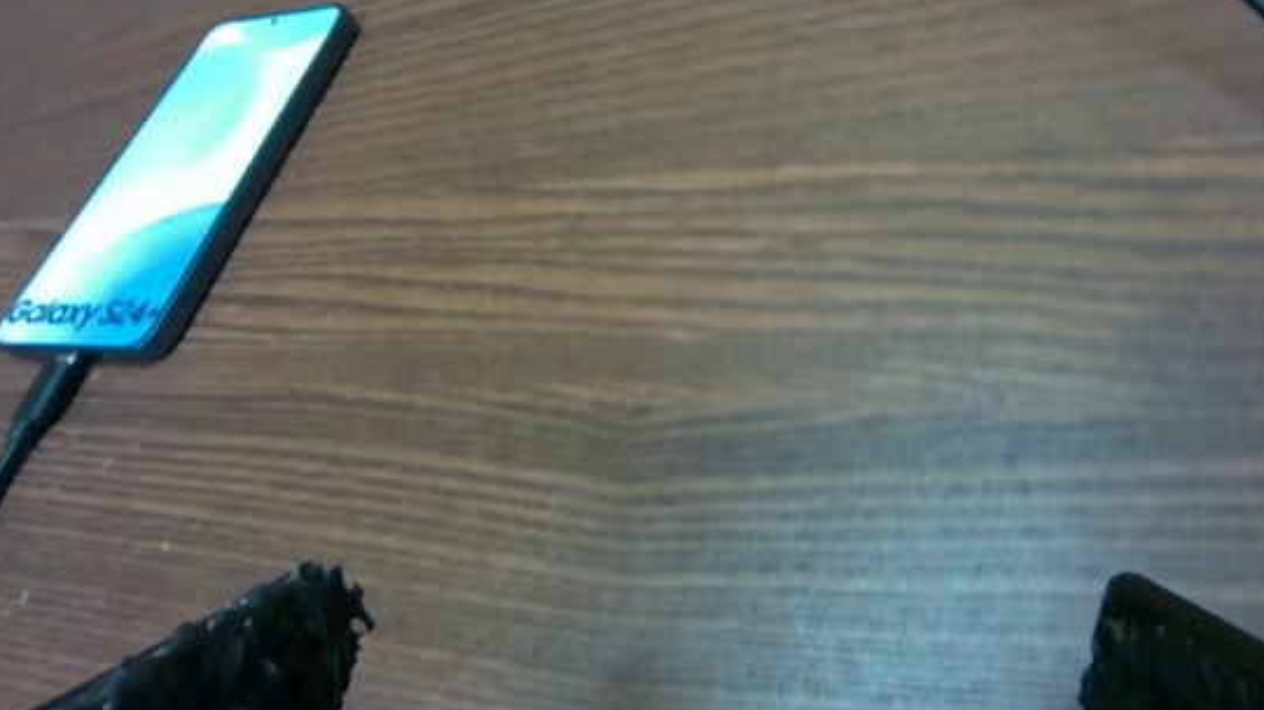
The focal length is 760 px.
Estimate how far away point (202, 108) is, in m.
0.288
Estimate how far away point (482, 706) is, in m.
0.154
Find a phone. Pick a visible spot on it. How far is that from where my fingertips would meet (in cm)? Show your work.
Where the fingertips would meet: pixel (729, 610), depth ≈ 9.5 cm
Phone: pixel (108, 302), depth ≈ 24.1 cm
Forward = object depth - fingertip depth = 24.1 - 9.5 = 14.6 cm
Right of the fingertips ≈ -20.0 cm
Down from the fingertips ≈ -4.5 cm
Distance = √(forward² + right² + down²) = √(14.6² + (-20.0)² + (-4.5)²) = 25.2 cm
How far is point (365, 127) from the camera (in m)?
0.268
